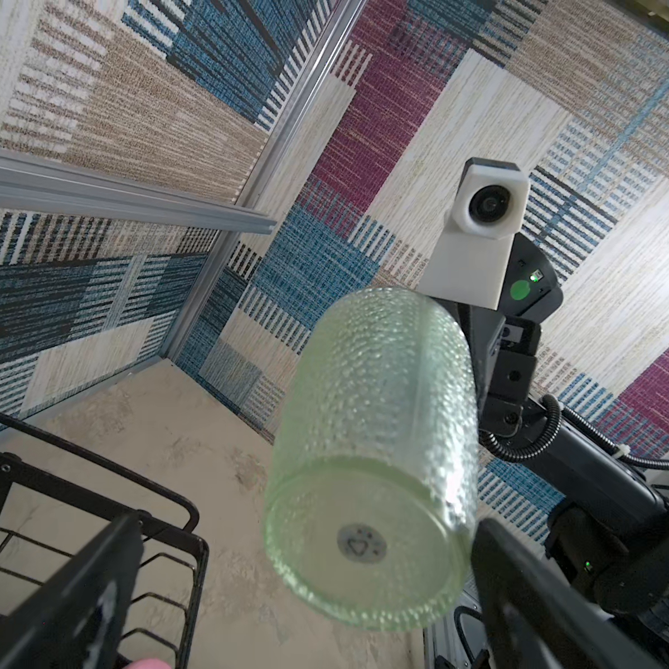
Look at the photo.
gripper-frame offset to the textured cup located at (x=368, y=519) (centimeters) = right by 1.6 / up by 0.8 / back by 0.1
